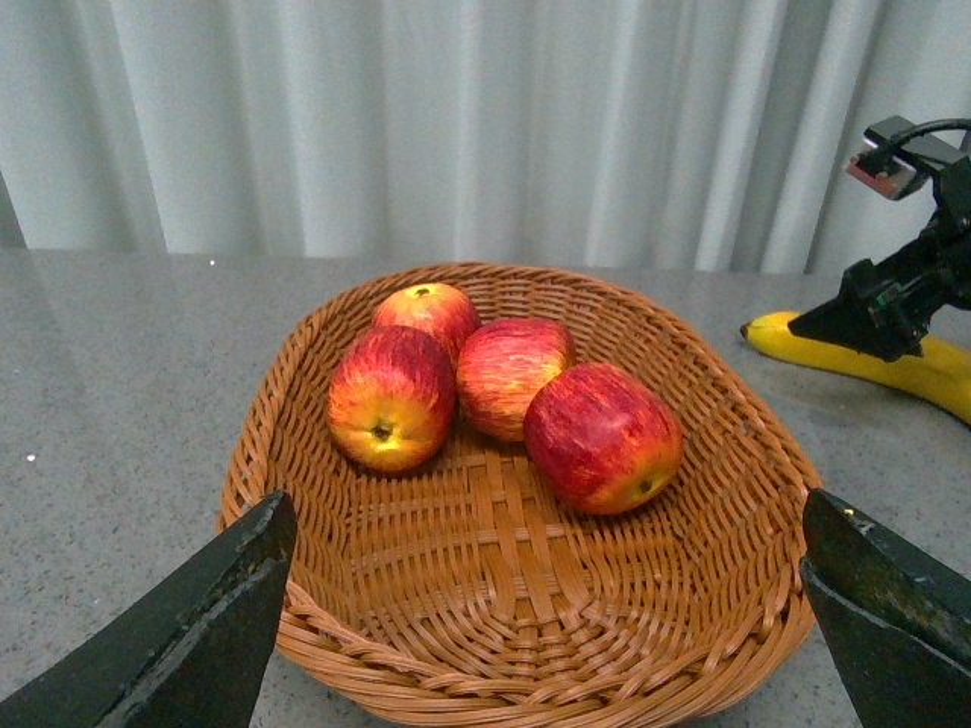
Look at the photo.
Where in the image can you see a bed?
There isn't a bed in this view.

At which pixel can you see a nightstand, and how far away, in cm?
The camera can't see the nightstand from here.

the 3d offset from hand to the basket located at (501, 690) in hand frame
No need to be exact.
Left 0 centimetres; down 8 centimetres; forward 2 centimetres

